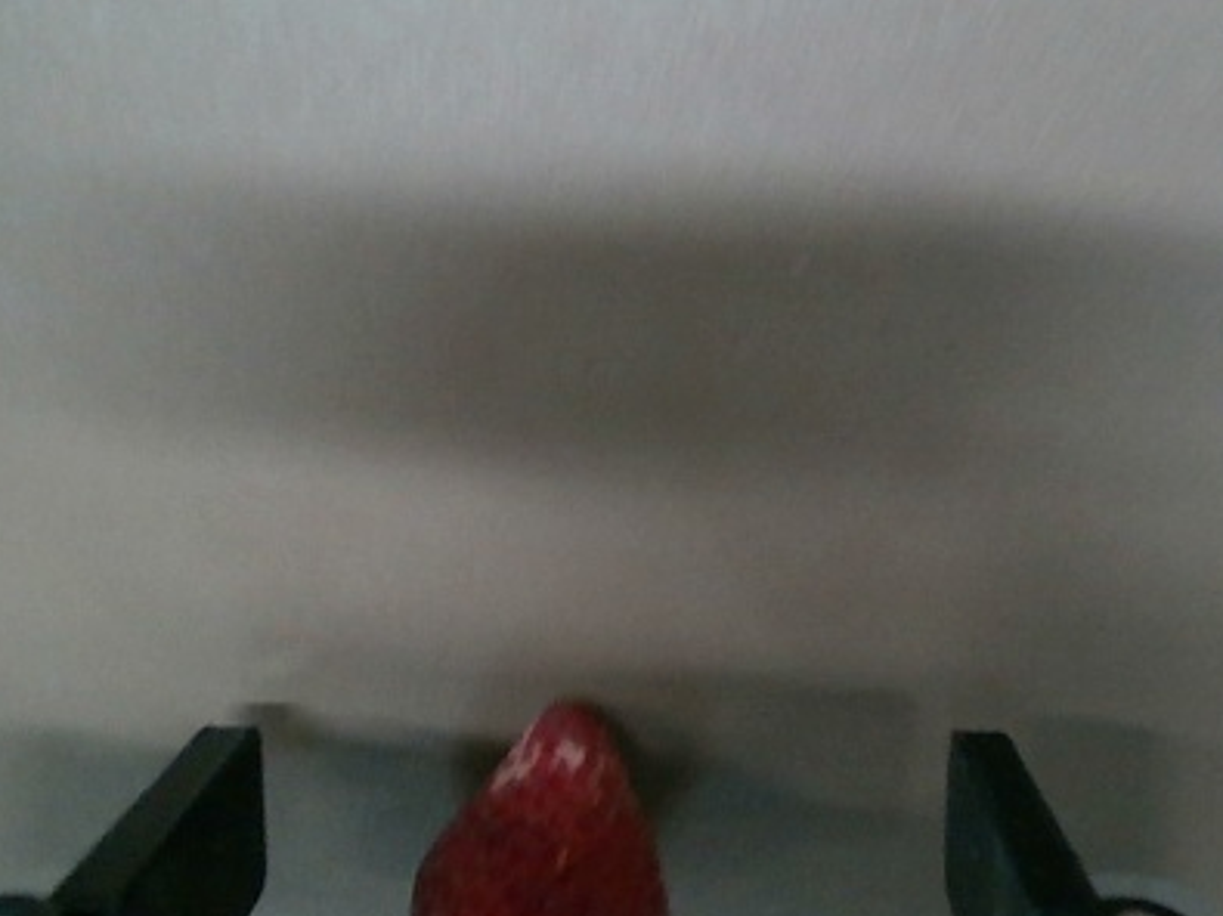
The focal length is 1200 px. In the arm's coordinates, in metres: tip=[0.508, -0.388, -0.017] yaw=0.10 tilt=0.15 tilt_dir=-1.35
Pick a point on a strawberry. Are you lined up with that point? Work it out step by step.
Strawberry: at (537, 898)
Going straight down, the gripper lands at: (606, 760)
Offset right in the image: about -0.007 m
Offset up in the image: about 0.004 m
Image right, in the arm's axes = (cos(yaw), sin(yaw)) = (cos(0.10), sin(0.10)) = (0.995, 0.100)
Image up, in the arm's axes = (-sin(yaw), cos(yaw)) = (-0.100, 0.995)
Move = offset right * image right + offset up * image up = -0.007 * (0.995, 0.100) + 0.004 * (-0.100, 0.995) = (-0.007, 0.003) m
Target = tip + move = (0.508, -0.388) + (-0.007, 0.003) = (0.501, -0.385) m
Length of the move = sqrt((-0.007)^2 + 0.003^2) = 0.008 m
Lined up (within 0.02 m)? 0.008 < 0.02, so yes
